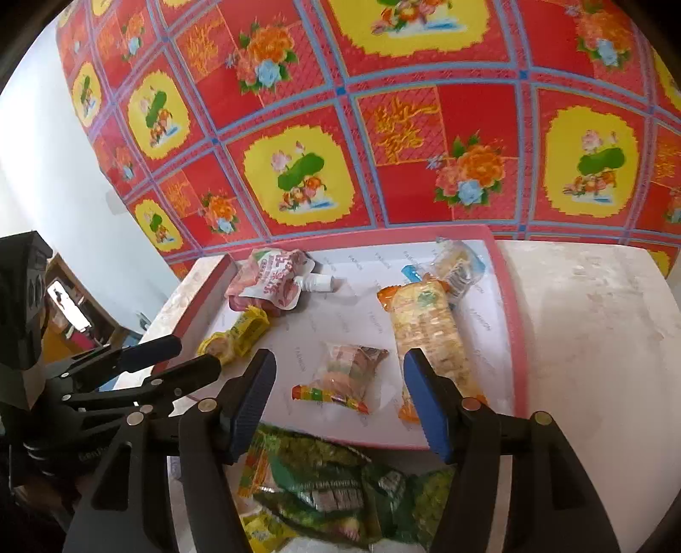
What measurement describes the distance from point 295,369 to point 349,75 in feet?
0.765

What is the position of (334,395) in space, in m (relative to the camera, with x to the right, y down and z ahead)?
(-0.004, 0.068, 0.151)

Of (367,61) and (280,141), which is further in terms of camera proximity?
(280,141)

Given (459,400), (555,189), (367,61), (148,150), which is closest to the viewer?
(459,400)

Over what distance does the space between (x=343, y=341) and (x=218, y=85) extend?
0.264 m

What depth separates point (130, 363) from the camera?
140mm

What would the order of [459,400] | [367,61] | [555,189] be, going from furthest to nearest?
[555,189]
[367,61]
[459,400]

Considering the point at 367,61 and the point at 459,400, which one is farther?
the point at 367,61

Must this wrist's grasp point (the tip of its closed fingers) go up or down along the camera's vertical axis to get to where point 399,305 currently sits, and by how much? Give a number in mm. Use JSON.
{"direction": "up", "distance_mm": 23}

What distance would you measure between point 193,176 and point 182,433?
309mm

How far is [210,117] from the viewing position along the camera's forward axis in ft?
0.671

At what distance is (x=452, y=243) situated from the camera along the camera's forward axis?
187mm

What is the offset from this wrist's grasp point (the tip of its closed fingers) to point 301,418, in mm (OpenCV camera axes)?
(-28, 52, 27)

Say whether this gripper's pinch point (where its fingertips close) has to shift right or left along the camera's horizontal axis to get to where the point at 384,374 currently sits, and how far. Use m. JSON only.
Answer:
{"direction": "right", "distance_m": 0.027}

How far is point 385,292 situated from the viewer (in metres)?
0.185

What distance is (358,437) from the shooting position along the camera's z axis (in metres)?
0.138

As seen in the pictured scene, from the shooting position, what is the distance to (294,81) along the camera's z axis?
0.168 meters

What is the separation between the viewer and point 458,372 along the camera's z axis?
5.08 inches

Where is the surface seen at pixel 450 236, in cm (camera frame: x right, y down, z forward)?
(9.4, -4.2, 20.9)

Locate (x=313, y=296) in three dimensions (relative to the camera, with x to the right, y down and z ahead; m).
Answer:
(-0.026, 0.010, 0.238)

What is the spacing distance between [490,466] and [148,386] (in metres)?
0.149

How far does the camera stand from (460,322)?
17.2cm

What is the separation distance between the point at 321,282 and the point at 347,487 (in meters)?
0.170

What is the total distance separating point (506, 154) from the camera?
0.540 feet

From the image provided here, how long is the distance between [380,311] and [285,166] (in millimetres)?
167

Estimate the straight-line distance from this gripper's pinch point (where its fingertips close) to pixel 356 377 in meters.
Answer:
0.032
